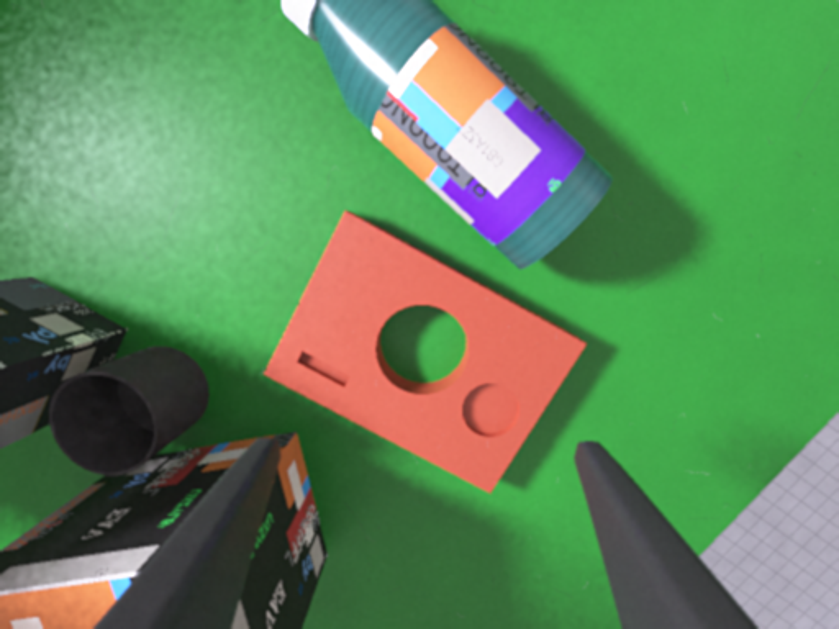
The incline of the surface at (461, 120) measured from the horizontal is 7°.
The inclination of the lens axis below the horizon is 79°.
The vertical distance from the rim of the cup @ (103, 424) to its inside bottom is 1.5 inches.
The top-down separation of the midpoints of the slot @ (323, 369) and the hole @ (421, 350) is 1.9 inches.
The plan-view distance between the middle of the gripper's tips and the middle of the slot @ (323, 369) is 2.2 inches.
